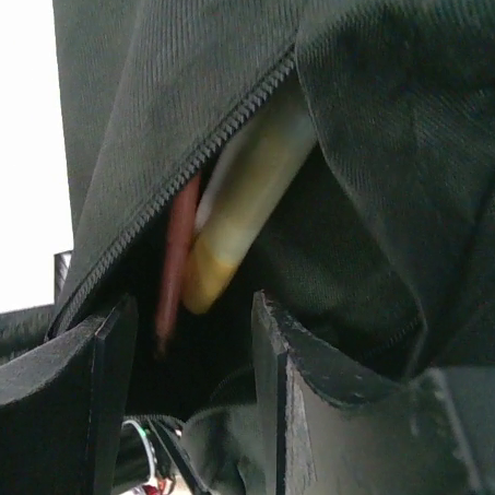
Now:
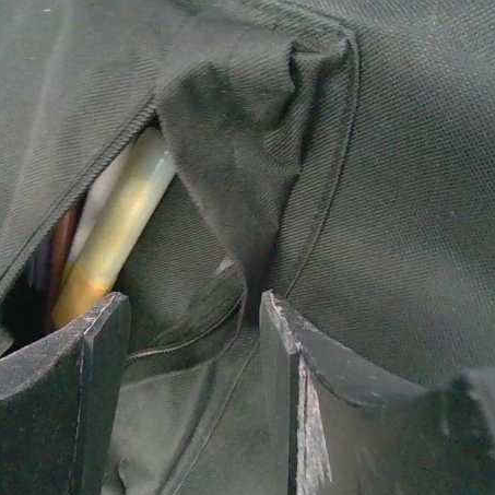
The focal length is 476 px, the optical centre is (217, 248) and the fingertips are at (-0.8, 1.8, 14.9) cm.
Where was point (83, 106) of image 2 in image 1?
[185, 67]
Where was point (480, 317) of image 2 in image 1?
out of view
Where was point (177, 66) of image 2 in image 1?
[331, 9]
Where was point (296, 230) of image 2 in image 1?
out of view
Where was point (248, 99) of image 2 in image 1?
[448, 56]
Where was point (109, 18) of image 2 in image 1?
out of view
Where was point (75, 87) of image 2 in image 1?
[174, 39]
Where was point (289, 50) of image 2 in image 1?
out of view
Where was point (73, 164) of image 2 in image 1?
[170, 148]
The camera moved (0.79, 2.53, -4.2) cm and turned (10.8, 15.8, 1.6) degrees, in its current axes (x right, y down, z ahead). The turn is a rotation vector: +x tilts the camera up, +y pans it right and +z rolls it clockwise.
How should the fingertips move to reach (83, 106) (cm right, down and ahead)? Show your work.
Match in image 1: (185, 67)
Lens distortion: small
Without the rotation = (185, 67) rotated by (-10.8, -15.8, -1.6) degrees = (48, 160)
Parallax in y = 160 - 106 = 54 px
Pixels from centre = 160 - 248 = -88 px
Depth = (focal length · move down - pixels from centre · move ahead) / parallax = (476 · 2.53 - (-88) · (-4.2)) / 54 = (1204.28 - 369.6) / 54 = 834.68 / 54 = 15.5 cm
Right of the camera = (x - centre x) · depth / focal length = (83 - 217) · 15.5 / 476 = -4.4 cm
Down from the camera = (y - centre y) · depth / focal length = (106 - 248) · 15.5 / 476 = -4.6 cm
From the fingertips = (right, down, depth) - fingertips = (-4.4, -4.6, 15.5) - (-0.8, 1.8, 14.9) = (-3.6, -6.4, 0.6) cm
Between the fingers? no
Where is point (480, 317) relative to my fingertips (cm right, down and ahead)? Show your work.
Match in image 1: out of view, so can't triangulate
Depth by eye ≈ 13.3 cm
Right of the camera = (x - centre x) · depth / focal length = (480 - 217) · 13.3 / 476 = 7.3 cm
Down from the camera = (y - centre y) · depth / focal length = (317 - 248) · 13.3 / 476 = 1.9 cm
From the fingertips = (right, down, depth) - fingertips = (7.3, 1.9, 13.3) - (-0.8, 1.8, 14.9) = (8.1, 0.1, -1.6) cm
Between the fingers? no
